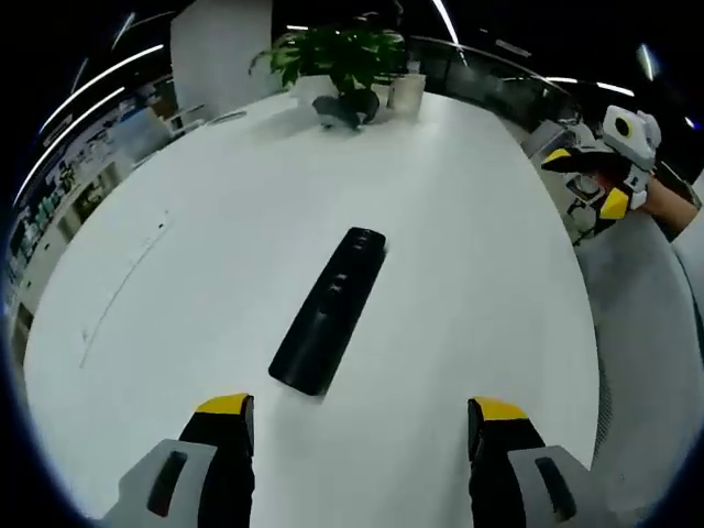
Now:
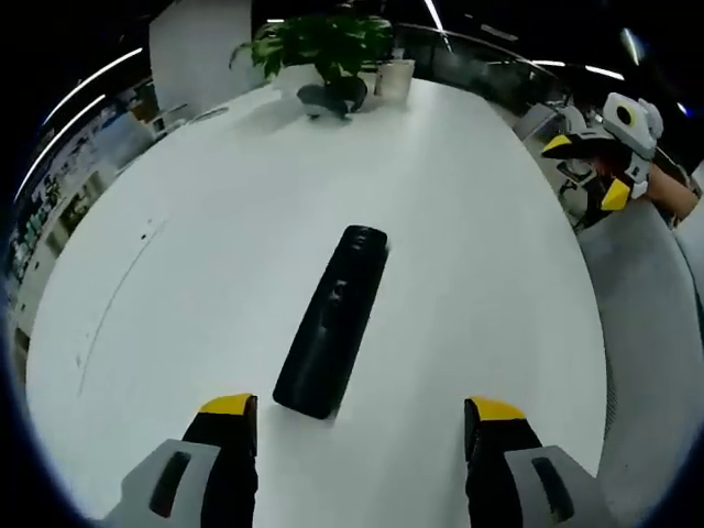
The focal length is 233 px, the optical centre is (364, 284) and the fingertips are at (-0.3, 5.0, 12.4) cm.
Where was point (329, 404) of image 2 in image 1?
[320, 380]
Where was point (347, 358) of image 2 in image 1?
[341, 341]
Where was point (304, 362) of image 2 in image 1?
[301, 343]
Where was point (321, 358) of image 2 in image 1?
[318, 339]
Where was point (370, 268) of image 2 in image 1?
[368, 266]
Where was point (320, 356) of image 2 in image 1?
[317, 338]
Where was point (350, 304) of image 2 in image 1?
[347, 296]
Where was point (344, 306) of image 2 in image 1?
[342, 296]
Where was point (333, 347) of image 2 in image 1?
[330, 330]
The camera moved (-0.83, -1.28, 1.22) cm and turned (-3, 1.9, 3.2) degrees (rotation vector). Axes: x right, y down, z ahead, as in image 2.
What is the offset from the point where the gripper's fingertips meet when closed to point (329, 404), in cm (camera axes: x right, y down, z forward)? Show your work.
In image 1: (320, 380)
Lens distortion: too large to triangulate
Depth ~ 13.0 cm
Right of the camera ~ -2.1 cm
Down from the camera ~ 7.4 cm
From the fingertips = (right, down, depth) - fingertips = (-2.1, 7.4, 13.0) - (-0.3, 5.0, 12.4) = (-1.8, 2.4, 0.6) cm
Between the fingers? no
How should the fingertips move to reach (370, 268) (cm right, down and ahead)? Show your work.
In image 1: (368, 266)
Lens distortion: small
With the camera's turn undone = (368, 266) rotated by (3, -1.9, -3.2) degrees = (359, 254)
Shift in y = 254 - 268 = -14 px
Pixels from centre = 254 - 284 = -30 px
Depth = (focal length * move down - pixels from centre * move ahead) / shift = (233 * (-1.28) - (-30) * 1.22) / (-14) = (-298.24 - (-36.6)) / (-14) = -261.64 / (-14) = 18.7 cm
Right of the camera = (x - centre x) * depth / focal length = (370 - 364) * 18.7 / 233 = 0.5 cm
Down from the camera = (y - centre y) * depth / focal length = (268 - 284) * 18.7 / 233 = -1.3 cm
From the fingertips = (right, down, depth) - fingertips = (0.5, -1.3, 18.7) - (-0.3, 5.0, 12.4) = (0.8, -6.3, 6.3) cm
Between the fingers? no
